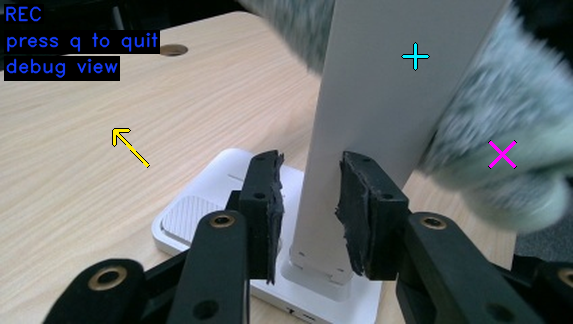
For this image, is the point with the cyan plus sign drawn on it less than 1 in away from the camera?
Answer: No
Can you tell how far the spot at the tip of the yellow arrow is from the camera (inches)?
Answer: 12.5
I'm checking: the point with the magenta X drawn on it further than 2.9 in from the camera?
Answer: Yes
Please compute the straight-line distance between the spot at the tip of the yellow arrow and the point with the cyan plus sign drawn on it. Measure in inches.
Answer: 12.8
